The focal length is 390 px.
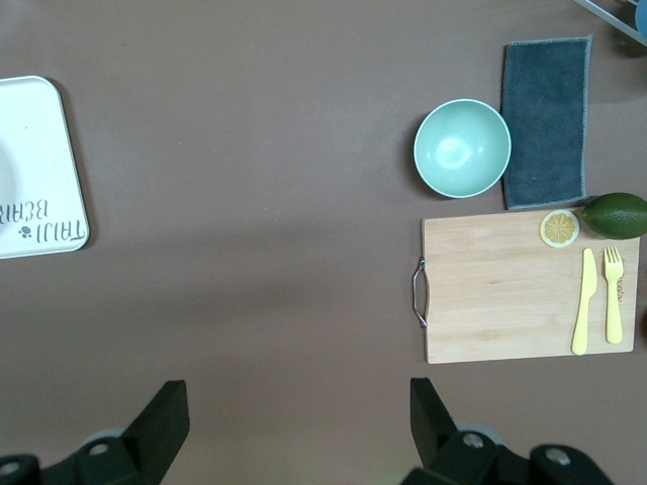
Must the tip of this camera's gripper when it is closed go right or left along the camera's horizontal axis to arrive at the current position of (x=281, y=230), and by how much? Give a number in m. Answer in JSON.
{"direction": "left", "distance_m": 0.058}

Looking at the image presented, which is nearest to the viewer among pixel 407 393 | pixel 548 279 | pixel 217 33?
pixel 217 33

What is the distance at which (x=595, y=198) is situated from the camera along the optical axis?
1.810 feet

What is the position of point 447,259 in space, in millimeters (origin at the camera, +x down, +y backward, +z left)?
(24, -600, -186)

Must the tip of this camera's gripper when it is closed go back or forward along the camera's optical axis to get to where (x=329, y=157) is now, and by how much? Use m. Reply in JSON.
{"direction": "forward", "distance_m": 0.424}

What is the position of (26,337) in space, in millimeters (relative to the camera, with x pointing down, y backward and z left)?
(157, -646, 498)

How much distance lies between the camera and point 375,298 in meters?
0.623

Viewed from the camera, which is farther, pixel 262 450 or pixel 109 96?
pixel 262 450

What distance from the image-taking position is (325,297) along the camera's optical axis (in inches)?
24.59

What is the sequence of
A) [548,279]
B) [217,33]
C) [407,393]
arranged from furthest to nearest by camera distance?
[407,393]
[548,279]
[217,33]

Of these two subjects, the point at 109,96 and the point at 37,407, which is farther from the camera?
the point at 37,407

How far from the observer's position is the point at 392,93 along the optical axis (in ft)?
1.870

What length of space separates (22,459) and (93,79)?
0.621 meters

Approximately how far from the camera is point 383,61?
56.3 centimetres

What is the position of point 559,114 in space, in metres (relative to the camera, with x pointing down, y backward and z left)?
(-0.189, -0.568, -0.342)

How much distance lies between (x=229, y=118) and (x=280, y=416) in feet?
1.615

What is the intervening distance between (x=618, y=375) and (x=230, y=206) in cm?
68.4

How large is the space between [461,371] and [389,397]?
12.6cm

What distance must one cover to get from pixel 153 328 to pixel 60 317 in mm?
155

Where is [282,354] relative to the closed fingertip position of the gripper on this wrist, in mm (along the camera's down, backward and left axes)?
(122, -479, 60)

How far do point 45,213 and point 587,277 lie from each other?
0.849m

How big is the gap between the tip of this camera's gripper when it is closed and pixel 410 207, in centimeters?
47.2

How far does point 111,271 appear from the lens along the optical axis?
0.624 m

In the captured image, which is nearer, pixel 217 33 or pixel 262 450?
pixel 217 33

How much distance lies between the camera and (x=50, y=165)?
23.44 inches

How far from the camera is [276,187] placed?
597mm

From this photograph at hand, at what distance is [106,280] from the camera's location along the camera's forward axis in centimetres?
62.6
